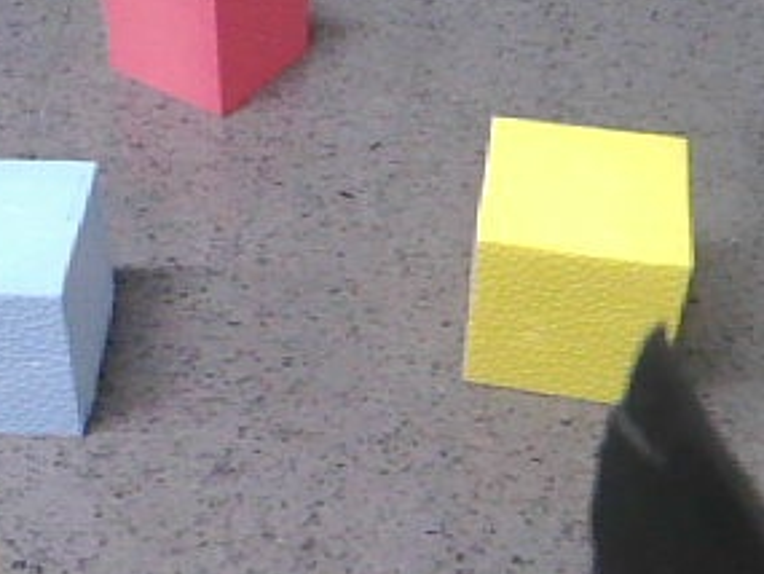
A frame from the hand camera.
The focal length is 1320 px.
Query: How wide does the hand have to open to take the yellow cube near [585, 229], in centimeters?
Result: 5.9 cm
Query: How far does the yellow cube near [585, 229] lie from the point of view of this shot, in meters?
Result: 0.378 m
